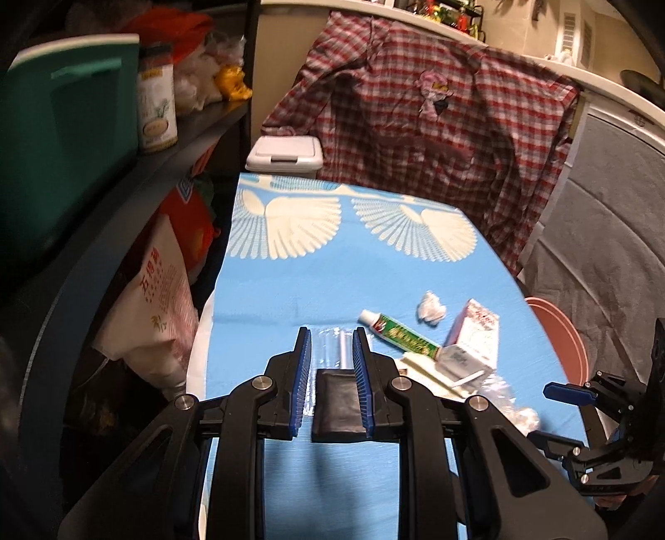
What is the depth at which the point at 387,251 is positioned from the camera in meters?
0.391

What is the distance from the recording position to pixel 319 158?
1.932 ft

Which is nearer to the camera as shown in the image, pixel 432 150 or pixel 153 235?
pixel 153 235

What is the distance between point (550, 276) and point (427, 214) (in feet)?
1.259

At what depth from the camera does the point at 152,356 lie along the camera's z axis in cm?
27.3

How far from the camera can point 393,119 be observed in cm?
64.7

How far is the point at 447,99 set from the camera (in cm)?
53.6

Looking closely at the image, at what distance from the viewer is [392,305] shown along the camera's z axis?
0.310 m

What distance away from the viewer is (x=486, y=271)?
0.387 m

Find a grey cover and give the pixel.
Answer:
[615, 233]

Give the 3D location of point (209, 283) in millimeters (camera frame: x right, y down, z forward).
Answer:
(-288, 29, 549)

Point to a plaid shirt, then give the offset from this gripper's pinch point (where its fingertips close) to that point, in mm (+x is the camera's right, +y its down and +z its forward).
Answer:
(437, 125), offset (294, -447, 468)

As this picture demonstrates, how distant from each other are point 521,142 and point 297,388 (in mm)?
709

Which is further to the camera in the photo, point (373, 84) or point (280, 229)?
point (373, 84)

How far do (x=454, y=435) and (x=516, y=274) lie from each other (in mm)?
736

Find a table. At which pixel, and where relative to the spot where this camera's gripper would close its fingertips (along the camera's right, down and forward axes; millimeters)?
(291, 291), offset (-49, -10, 169)

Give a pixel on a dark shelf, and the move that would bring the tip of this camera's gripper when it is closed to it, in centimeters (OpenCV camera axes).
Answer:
[200,125], offset (-23.0, -28.6, 21.7)

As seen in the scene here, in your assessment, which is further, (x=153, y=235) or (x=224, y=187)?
(x=224, y=187)

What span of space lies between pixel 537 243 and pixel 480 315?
0.477m

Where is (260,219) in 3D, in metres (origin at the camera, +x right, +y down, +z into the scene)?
(-0.115, -0.080, 0.387)

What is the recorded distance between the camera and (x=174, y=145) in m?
0.266
